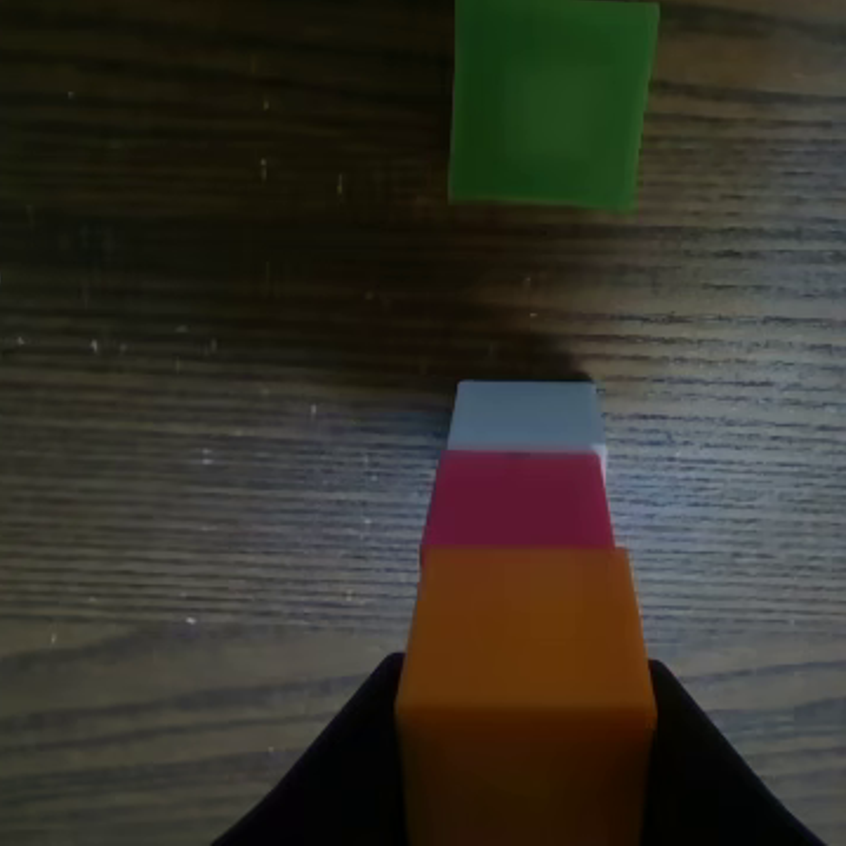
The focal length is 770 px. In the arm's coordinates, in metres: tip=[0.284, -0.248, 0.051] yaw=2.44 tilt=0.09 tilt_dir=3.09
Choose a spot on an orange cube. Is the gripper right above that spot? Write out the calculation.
Orange cube: at (521, 705)
Where the gripper would land: (515, 706)
Gap right in the image ≈ 0.001 m
Gap up in the image ≈ 0.015 m
Image right, in the arm's axes = (cos(yaw), sin(yaw)) = (cos(2.44), sin(2.44)) = (-0.764, 0.645)
Image up, in the arm's axes = (-sin(yaw), cos(yaw)) = (-0.645, -0.764)
Move = gap right * image right + gap up * image up = 0.001 * (-0.764, 0.645) + 0.015 * (-0.645, -0.764) = (-0.010, -0.011) m
New position = tip + move = (0.284, -0.248) + (-0.010, -0.011) = (0.274, -0.259) m
Distance to move = sqrt((-0.010)^2 + (-0.011)^2) = 0.015 m
Lined up (within 0.02 m)? 0.015 < 0.02, so yes
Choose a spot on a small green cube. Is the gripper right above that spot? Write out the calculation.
Small green cube: at (554, 55)
Where the gripper would land: (515, 706)
Gap right in the image ≈ 0.006 m
Gap up in the image ≈ 0.076 m
Image right, in the arm's axes = (cos(yaw), sin(yaw)) = (cos(2.44), sin(2.44)) = (-0.764, 0.645)
Image up, in the arm's axes = (-sin(yaw), cos(yaw)) = (-0.645, -0.764)
Move = gap right * image right + gap up * image up = 0.006 * (-0.764, 0.645) + 0.076 * (-0.645, -0.764) = (-0.054, -0.054) m
New position = tip + move = (0.284, -0.248) + (-0.054, -0.054) = (0.230, -0.302) m
Distance to move = sqrt((-0.054)^2 + (-0.054)^2) = 0.076 m
Lined up (within 0.02 m)? 0.076 >= 0.02, so no
